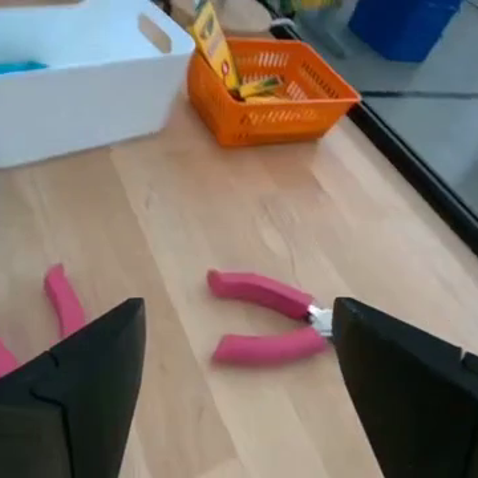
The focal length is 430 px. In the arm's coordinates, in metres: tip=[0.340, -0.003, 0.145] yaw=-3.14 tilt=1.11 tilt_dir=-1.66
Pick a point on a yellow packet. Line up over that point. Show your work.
Yellow packet: at (209, 33)
Spot straight below the gripper: (161, 473)
Gap right in the picture ~ 0.012 m
Gap up in the picture ~ 0.353 m
Picture right, in the arm's axes = (cos(yaw), sin(yaw)) = (cos(-3.14), sin(-3.14)) = (-1.000, -0.002)
Picture up, in the arm's axes = (-sin(yaw), cos(yaw)) = (0.002, -1.000)
Move = gap right * picture right + gap up * picture up = 0.012 * (-1.000, -0.002) + 0.353 * (0.002, -1.000) = (-0.011, -0.353) m
Goal = tip + move = (0.340, -0.003) + (-0.011, -0.353) = (0.329, -0.356) m
Length of the move = sqrt((-0.011)**2 + (-0.353)**2) = 0.353 m
Lined up already (within 0.02 m)? 0.353 >= 0.02, so no
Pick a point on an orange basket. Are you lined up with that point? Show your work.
Orange basket: at (294, 120)
Spot straight below the gripper: (161, 473)
Gap right in the picture ~ 0.103 m
Gap up in the picture ~ 0.303 m
Picture right, in the arm's axes = (cos(yaw), sin(yaw)) = (cos(-3.14), sin(-3.14)) = (-1.000, -0.002)
Picture up, in the arm's axes = (-sin(yaw), cos(yaw)) = (0.002, -1.000)
Move = gap right * picture right + gap up * picture up = 0.103 * (-1.000, -0.002) + 0.303 * (0.002, -1.000) = (-0.102, -0.303) m
Goal = tip + move = (0.340, -0.003) + (-0.102, -0.303) = (0.238, -0.306) m
Length of the move = sqrt((-0.102)**2 + (-0.303)**2) = 0.320 m
Lined up (within 0.02 m)? 0.320 >= 0.02, so no
